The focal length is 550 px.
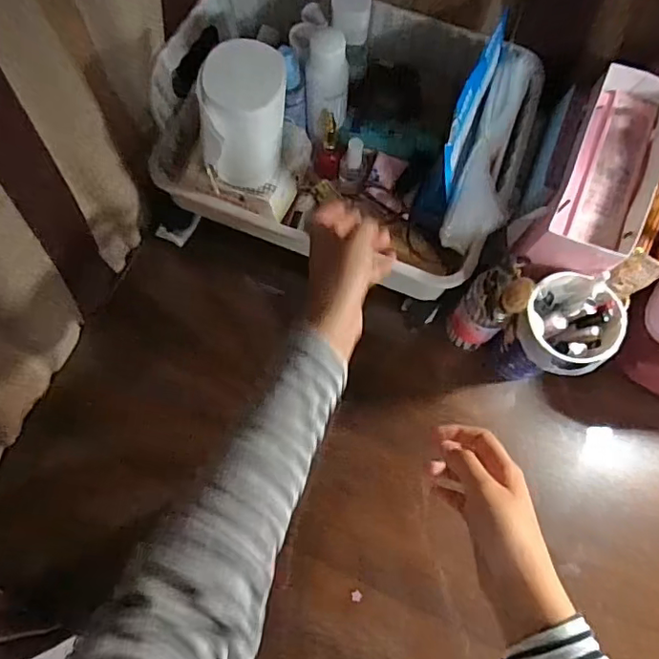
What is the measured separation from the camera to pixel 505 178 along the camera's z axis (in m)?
0.557

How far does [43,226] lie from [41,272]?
42mm

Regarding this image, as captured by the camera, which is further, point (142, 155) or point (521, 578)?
point (142, 155)

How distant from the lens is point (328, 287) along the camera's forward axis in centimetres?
41.9

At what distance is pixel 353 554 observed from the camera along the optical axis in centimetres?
86.2

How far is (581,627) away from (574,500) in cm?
29.6

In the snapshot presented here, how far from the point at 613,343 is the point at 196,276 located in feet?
2.014

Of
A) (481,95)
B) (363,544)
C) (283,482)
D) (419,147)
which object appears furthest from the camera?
(363,544)

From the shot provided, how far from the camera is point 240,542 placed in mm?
345

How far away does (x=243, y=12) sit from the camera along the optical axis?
65.7cm

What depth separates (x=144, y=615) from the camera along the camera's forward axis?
309 mm

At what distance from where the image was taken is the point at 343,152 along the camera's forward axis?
25.07 inches

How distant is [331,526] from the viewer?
0.874 metres

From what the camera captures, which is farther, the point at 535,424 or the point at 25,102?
the point at 535,424

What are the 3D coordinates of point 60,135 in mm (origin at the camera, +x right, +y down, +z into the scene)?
(-235, -170, 483)

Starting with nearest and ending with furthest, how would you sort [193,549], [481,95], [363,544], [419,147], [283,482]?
[193,549], [283,482], [481,95], [419,147], [363,544]

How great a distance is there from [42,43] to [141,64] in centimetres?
14.0

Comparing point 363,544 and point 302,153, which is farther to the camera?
point 363,544

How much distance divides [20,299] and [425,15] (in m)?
0.507

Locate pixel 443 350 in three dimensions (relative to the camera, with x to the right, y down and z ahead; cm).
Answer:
(14.2, 2.7, 68.8)

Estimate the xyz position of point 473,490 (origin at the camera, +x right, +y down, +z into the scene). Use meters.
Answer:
(0.100, 0.112, 0.385)

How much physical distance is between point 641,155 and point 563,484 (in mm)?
356

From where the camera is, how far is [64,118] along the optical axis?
18.74 inches
